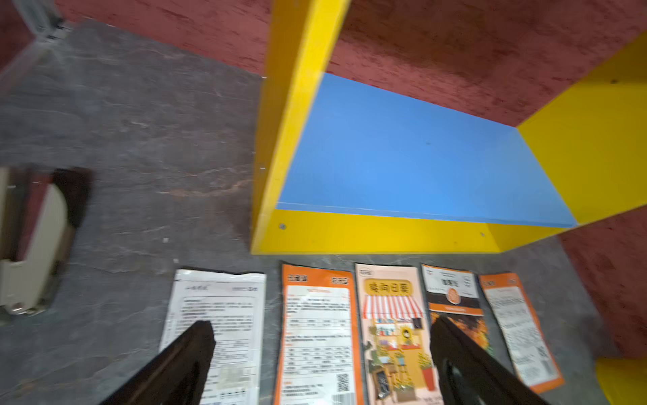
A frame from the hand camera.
Out of point column 467, row 72 and point column 220, row 183, the one further from the camera is point column 467, row 72.
Judging by eye, point column 202, row 229 is 31cm from the camera.
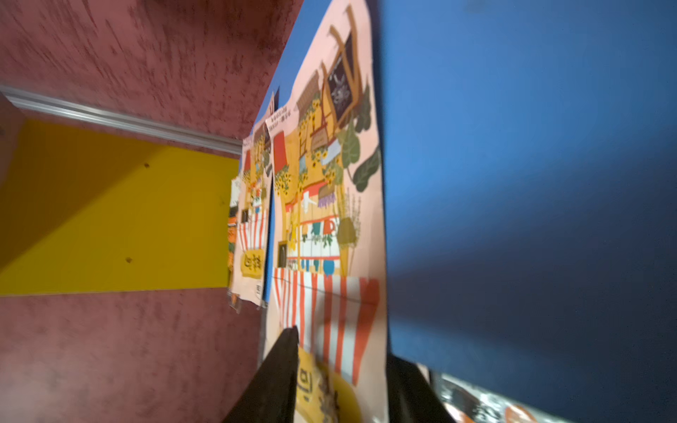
Out of point column 196, row 215 and point column 378, row 254, the one further from the camera is point column 196, row 215.
Judging by eye, point column 210, row 358 is 70cm from the camera.
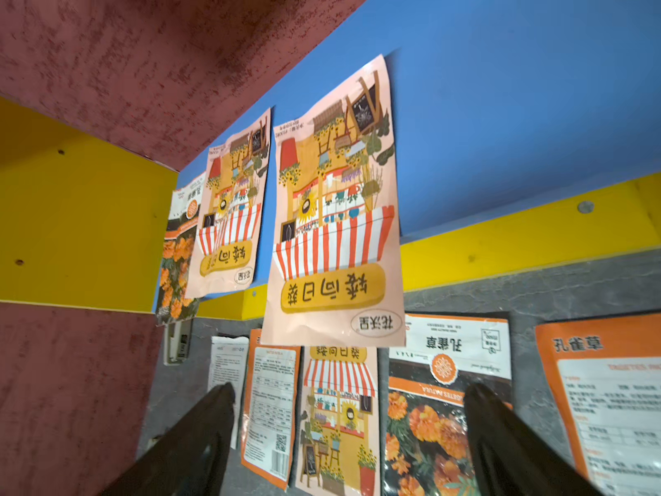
Out of point column 617, row 94 and point column 282, row 474, the one further from the camera is point column 282, row 474.
Judging by eye, point column 225, row 370 is 48cm from the camera.
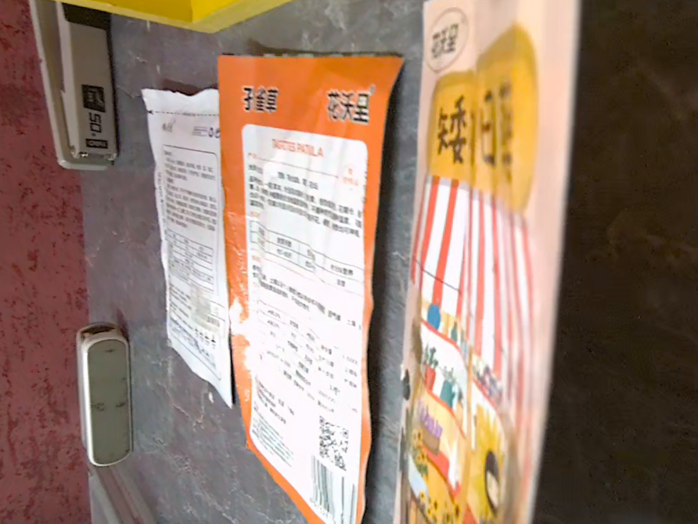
Out of point column 210, row 149 and point column 678, row 148, the one further from the camera is point column 210, row 149.
Judging by eye, point column 595, row 321 is 10cm from the camera.
